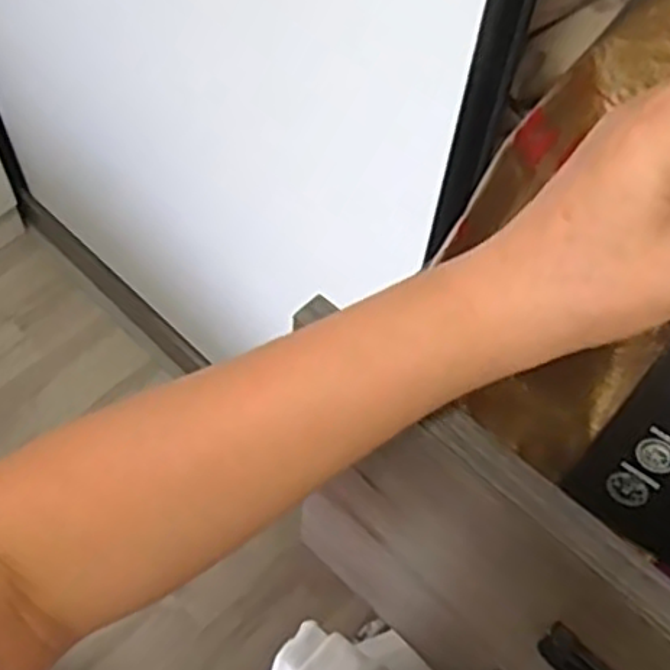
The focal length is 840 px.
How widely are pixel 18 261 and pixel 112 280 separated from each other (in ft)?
0.54

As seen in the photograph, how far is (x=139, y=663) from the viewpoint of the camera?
3.497ft

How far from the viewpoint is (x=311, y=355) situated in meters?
0.29

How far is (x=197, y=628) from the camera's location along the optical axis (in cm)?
109.2

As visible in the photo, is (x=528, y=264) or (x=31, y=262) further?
(x=31, y=262)

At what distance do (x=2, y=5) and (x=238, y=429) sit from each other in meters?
1.05

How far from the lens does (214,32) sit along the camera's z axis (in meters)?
1.34

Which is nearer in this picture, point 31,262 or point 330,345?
point 330,345

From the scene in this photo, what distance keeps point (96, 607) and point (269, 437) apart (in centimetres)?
9.3

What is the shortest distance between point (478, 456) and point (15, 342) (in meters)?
1.19

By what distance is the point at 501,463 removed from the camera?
31.4cm

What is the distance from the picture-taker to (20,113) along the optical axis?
48.17 inches

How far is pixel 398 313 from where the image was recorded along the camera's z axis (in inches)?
11.20

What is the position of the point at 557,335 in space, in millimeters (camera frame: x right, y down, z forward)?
(68, 0, 274)

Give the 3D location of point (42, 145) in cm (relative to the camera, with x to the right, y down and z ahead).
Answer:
(-46.3, -30.0, 127.4)

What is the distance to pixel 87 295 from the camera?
55.39 inches

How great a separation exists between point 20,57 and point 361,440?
1091mm

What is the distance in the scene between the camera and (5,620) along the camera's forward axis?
0.903 feet

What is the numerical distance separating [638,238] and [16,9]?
43.60 inches

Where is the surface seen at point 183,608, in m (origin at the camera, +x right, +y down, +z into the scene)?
(-0.207, 0.370, 1.109)
